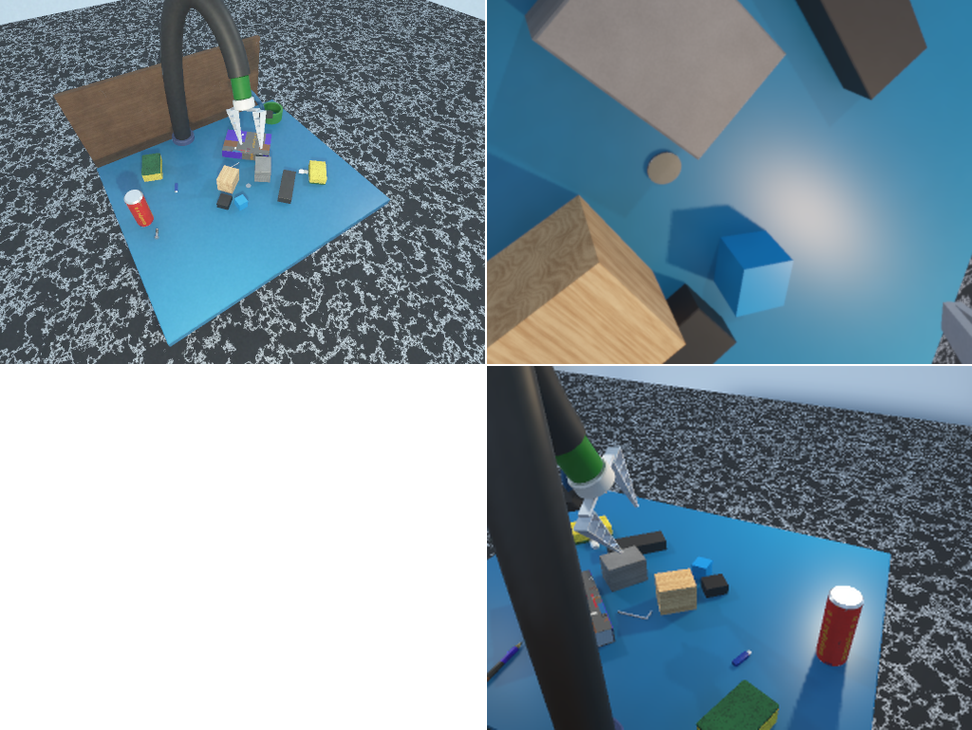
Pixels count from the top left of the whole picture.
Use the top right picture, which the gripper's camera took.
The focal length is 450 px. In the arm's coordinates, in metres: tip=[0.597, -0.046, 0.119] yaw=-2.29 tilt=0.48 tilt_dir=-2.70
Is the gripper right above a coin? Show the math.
Coin: at (663, 168)
Going straight down, the gripper lands at: (586, 106)
Offset right in the image ≈ 0.032 m
Offset up in the image ≈ -0.041 m
Image right, in the arm's axes = (cos(yaw), sin(yaw)) = (cos(-2.29), sin(-2.29)) = (-0.659, -0.752)
Image up, in the arm's axes = (-sin(yaw), cos(yaw)) = (0.752, -0.659)
Move = offset right · image right + offset up · image up = 0.032 · (-0.659, -0.752) + (-0.041) · (0.752, -0.659) = (-0.052, 0.003) m
Goal = tip + move = (0.597, -0.046) + (-0.052, 0.003) = (0.545, -0.043) m
Length of the move = √((-0.052)² + 0.003²) = 0.052 m
Lined up (within 0.02 m)? 0.052 ≥ 0.02, so no
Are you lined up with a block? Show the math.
Block: at (654, 29)
Going straight down, the gripper lands at: (586, 106)
Offset right in the image ≈ 0.022 m
Offset up in the image ≈ 0.040 m
Image right, in the arm's axes = (cos(yaw), sin(yaw)) = (cos(-2.29), sin(-2.29)) = (-0.659, -0.752)
Image up, in the arm's axes = (-sin(yaw), cos(yaw)) = (0.752, -0.659)
Move = offset right · image right + offset up · image up = 0.022 · (-0.659, -0.752) + 0.040 · (0.752, -0.659) = (0.016, -0.043) m
Goal = tip + move = (0.597, -0.046) + (0.016, -0.043) = (0.613, -0.089) m
Length of the move = √(0.016² + (-0.043)²) = 0.046 m
Lined up (within 0.02 m)? 0.046 ≥ 0.02, so no
